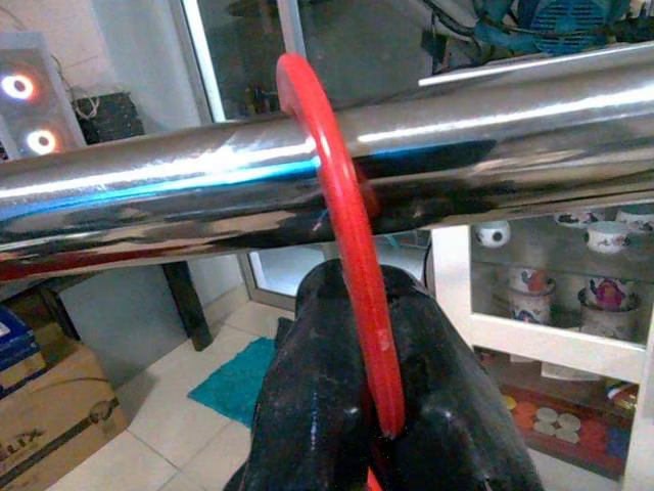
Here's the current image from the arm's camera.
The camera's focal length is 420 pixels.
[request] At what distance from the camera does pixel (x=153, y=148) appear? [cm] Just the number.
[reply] 9.8
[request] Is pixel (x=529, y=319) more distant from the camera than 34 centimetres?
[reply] Yes.
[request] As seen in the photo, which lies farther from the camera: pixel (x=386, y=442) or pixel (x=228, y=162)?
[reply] pixel (x=228, y=162)
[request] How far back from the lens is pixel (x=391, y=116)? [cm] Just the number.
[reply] 8.5
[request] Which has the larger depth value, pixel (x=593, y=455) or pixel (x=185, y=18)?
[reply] pixel (x=185, y=18)
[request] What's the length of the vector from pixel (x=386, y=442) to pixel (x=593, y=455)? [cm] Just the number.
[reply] 94.3
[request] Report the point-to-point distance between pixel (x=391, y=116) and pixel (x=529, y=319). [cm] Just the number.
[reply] 79.6
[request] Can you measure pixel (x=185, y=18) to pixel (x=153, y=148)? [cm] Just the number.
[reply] 140.0
